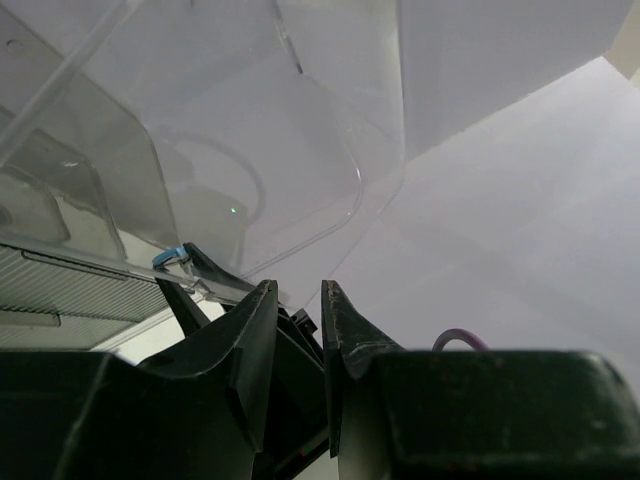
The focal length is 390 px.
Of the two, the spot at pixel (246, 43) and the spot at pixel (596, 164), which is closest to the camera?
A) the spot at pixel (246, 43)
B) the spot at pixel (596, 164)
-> A) the spot at pixel (246, 43)
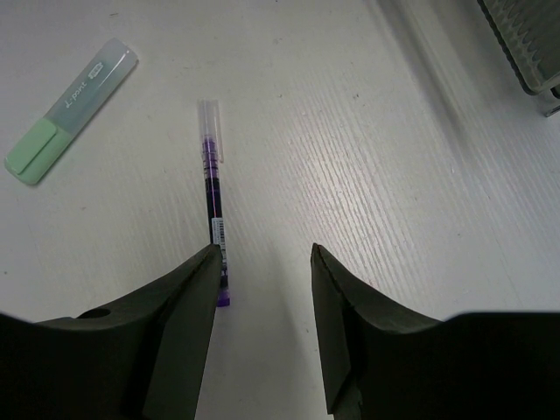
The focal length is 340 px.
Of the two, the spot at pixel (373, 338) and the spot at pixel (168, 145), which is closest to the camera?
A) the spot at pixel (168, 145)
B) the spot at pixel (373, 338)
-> B) the spot at pixel (373, 338)
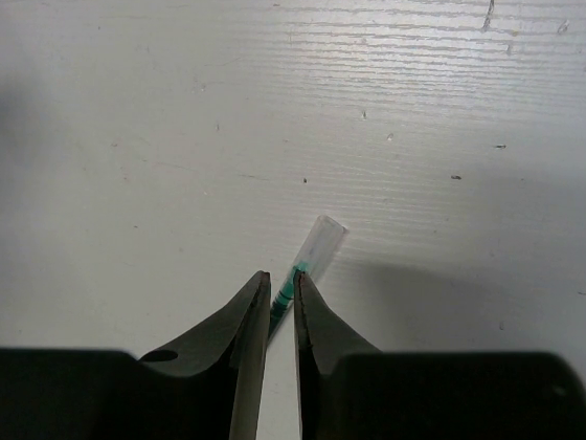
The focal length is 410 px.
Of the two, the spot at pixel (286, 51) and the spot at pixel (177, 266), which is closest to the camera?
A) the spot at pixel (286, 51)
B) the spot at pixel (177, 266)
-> A) the spot at pixel (286, 51)
